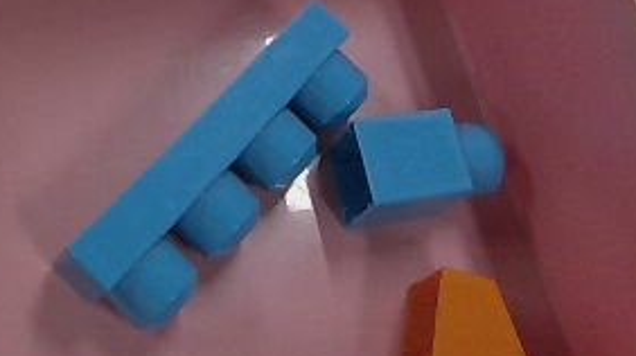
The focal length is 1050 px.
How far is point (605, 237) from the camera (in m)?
0.353
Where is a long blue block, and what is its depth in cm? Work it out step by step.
Location: (303, 89)
Opposite edges: (102, 299), (343, 55)
Size in pixels = √((343 - 102)² + (299 - 55)²) = 343 px
Real size ≈ 12.0 cm
Distance from the camera = focal length × real size / size in pixels = 1050 × 12.0 / 343 = 36.7 cm
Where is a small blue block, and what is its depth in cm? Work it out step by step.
Location: (402, 167)
Opposite edges: (334, 177), (500, 150)
Size in pixels = √((500 - 334)² + (177 - 150)²) = 168 px
Real size ≈ 6.0 cm
Distance from the camera = focal length × real size / size in pixels = 1050 × 6.0 / 168 = 37.5 cm
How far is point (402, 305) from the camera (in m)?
0.371
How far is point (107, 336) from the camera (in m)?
0.345
